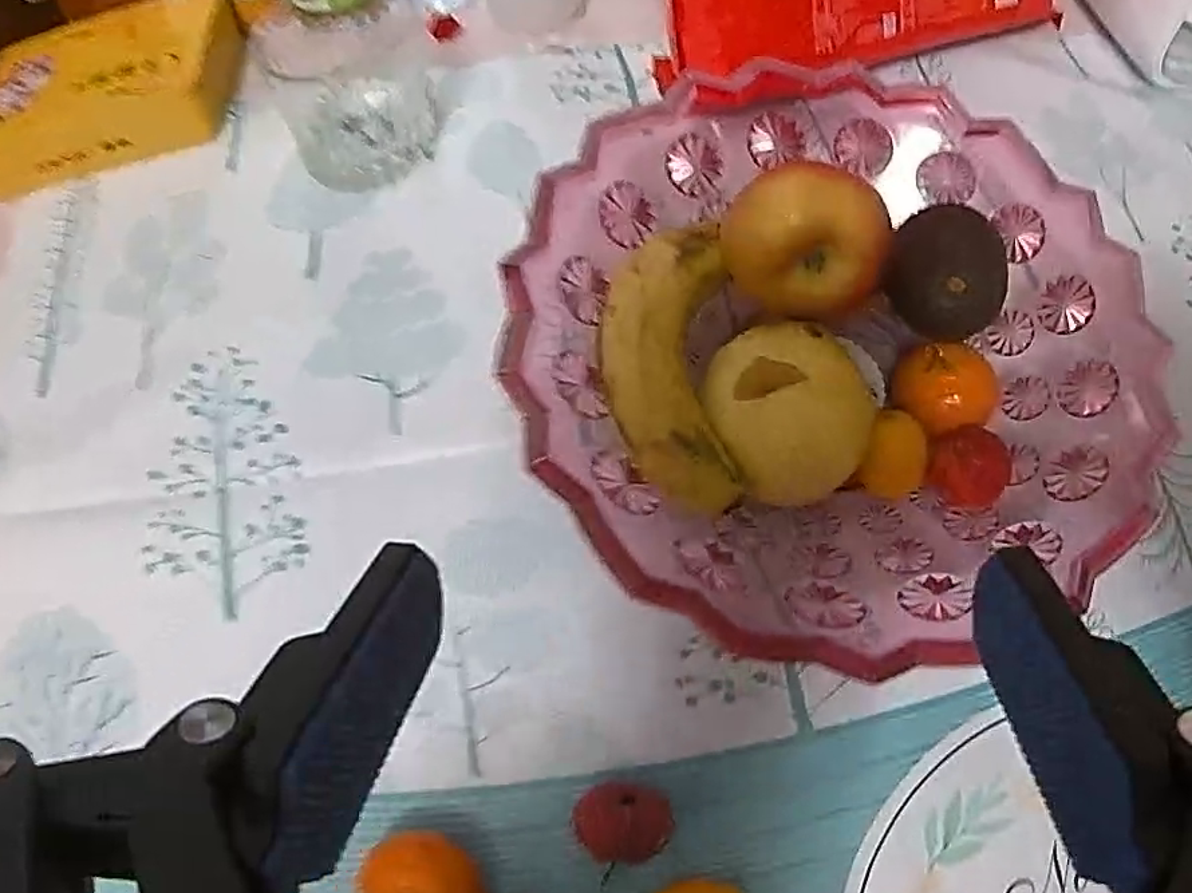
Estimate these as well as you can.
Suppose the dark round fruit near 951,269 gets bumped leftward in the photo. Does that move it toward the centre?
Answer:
yes
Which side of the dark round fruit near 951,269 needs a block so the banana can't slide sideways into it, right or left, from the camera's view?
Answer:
left
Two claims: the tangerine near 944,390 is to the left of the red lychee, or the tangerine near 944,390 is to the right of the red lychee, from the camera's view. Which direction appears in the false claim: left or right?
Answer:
left
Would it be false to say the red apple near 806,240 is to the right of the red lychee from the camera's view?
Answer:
no
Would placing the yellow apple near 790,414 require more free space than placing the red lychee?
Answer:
yes
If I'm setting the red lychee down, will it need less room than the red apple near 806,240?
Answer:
yes
